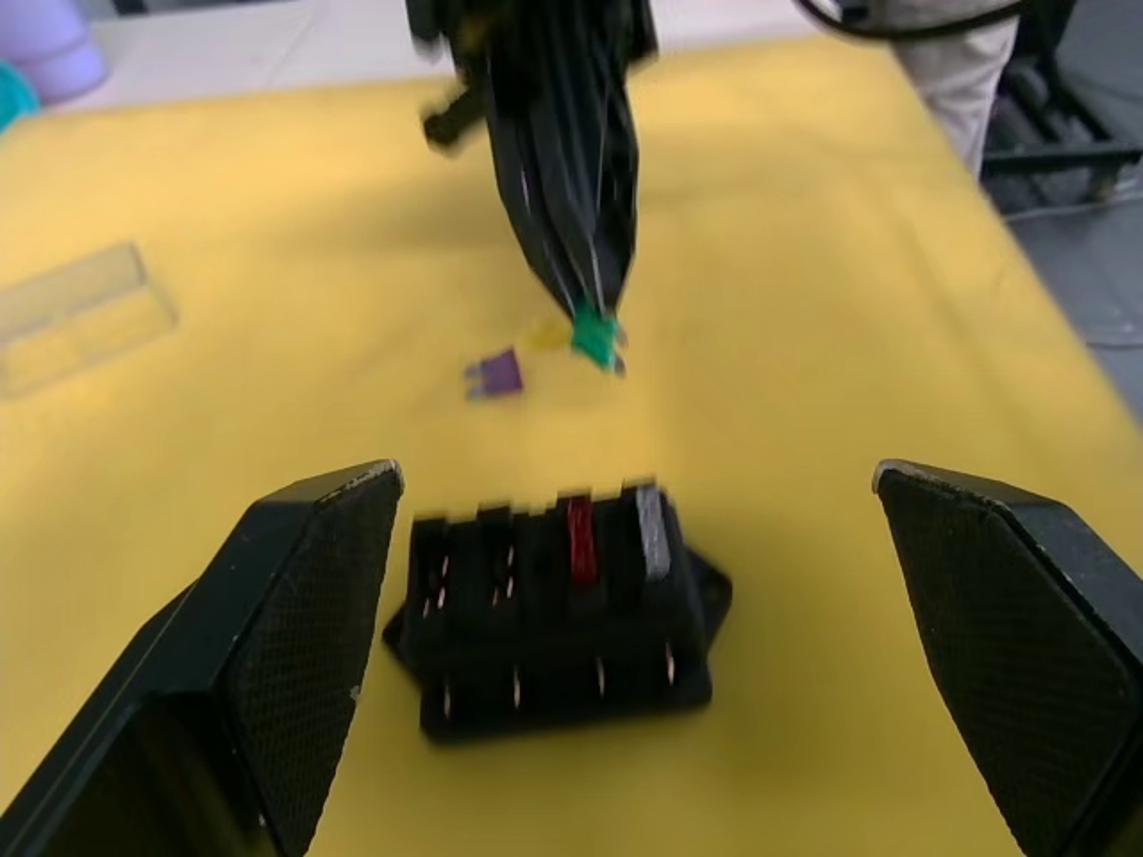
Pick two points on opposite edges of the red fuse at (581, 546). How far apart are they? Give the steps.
Real size: about 2.0 cm
Endpoints: (578, 495), (585, 586)
Apparent size = sqrt((585 - 578)^2 + (586 - 495)^2) = 91 px
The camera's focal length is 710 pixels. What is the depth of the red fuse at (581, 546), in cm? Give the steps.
Distance = focal length * real size / apparent size = 710 * 2.0 / 91 = 15.6 cm
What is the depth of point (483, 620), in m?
0.143
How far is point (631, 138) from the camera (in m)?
0.179
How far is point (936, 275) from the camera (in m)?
0.234
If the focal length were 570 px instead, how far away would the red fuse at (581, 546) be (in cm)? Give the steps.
Distance = focal length * real size / apparent size = 570 * 2.0 / 91 = 12.5 cm
